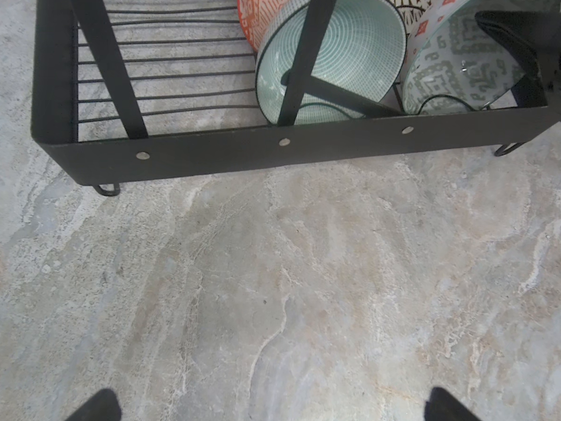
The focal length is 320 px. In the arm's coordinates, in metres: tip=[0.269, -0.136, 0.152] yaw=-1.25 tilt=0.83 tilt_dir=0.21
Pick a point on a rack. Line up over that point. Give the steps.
Rack: at (172, 119)
Spot straight below the gripper: (246, 373)
Error right in the picture ≈ -0.068 m
Error up in the picture ≈ 0.193 m
Picture right, in the arm's axes = (cos(yaw), sin(yaw)) = (cos(-1.25), sin(-1.25)) = (0.315, -0.949)
Picture up, in the arm's axes = (-sin(yaw), cos(yaw)) = (0.949, 0.315)
Move = error right × picture right + error up × picture up = -0.068 × (0.315, -0.949) + 0.193 × (0.949, 0.315) = (0.162, 0.125) m
New position = tip + move = (0.269, -0.136) + (0.162, 0.125) = (0.431, -0.011) m
Distance to move = √(0.162² + 0.125²) = 0.205 m
Lined up before the move (within 0.02 m)? 0.205 ≥ 0.02, so no
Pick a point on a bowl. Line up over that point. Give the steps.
Bowl: at (362, 47)
Spot straight below the gripper: (246, 373)
Error right in the picture ≈ 0.080 m
Error up in the picture ≈ 0.214 m
Picture right, in the arm's axes = (cos(yaw), sin(yaw)) = (cos(-1.25), sin(-1.25)) = (0.315, -0.949)
Picture up, in the arm's axes = (-sin(yaw), cos(yaw)) = (0.949, 0.315)
Move = error right × picture right + error up × picture up = 0.080 × (0.315, -0.949) + 0.214 × (0.949, 0.315) = (0.228, -0.009) m
New position = tip + move = (0.269, -0.136) + (0.228, -0.009) = (0.497, -0.145) m
Distance to move = √(0.228² + (-0.009)²) = 0.228 m
Lined up before the move (within 0.02 m)? 0.228 ≥ 0.02, so no
